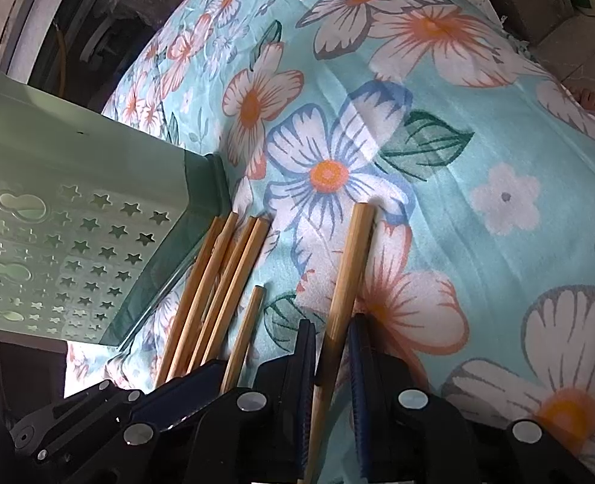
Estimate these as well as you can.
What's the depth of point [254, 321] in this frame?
15.1 cm
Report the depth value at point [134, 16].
49.6 cm
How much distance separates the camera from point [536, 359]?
7.1 cm
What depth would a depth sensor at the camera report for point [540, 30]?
50.1 cm
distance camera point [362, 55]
13.1 cm
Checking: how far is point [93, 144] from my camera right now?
15.2 cm
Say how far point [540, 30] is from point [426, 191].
69.1 cm
